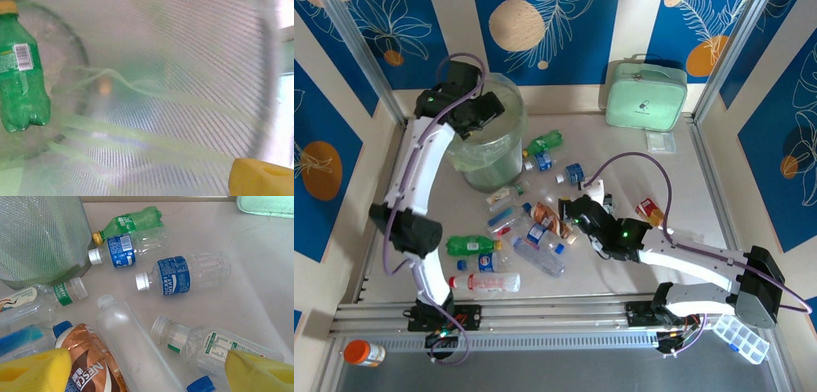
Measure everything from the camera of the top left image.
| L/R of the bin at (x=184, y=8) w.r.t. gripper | right |
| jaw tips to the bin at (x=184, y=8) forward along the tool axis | 15.4 cm |
